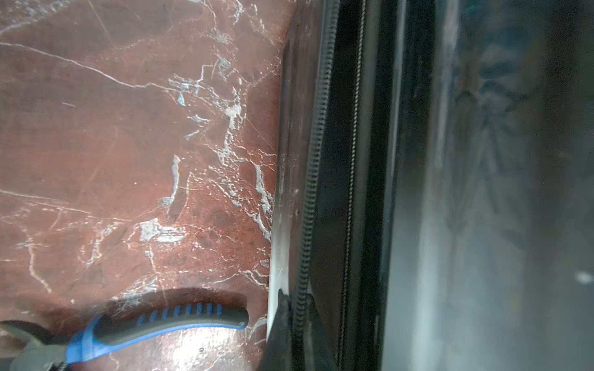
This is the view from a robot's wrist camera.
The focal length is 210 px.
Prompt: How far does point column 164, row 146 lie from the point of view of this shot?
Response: Around 16.2 centimeters.

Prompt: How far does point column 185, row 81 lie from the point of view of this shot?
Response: Around 16.8 centimeters.

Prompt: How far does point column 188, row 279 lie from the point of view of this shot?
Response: Around 16.8 centimeters.

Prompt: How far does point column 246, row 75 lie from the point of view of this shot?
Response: Around 18.6 centimeters.

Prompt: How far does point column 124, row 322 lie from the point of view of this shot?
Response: Around 14.5 centimeters.

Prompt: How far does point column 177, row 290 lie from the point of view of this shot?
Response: Around 16.5 centimeters.

